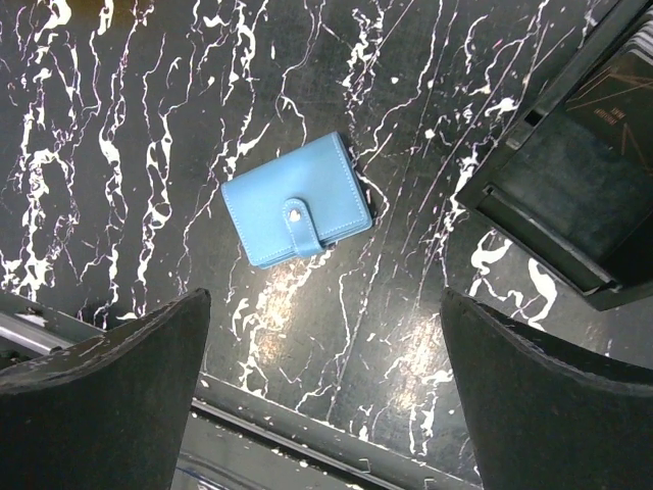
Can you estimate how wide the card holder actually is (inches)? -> A gripper closing on the card holder needs an opening of about 4.1 inches.
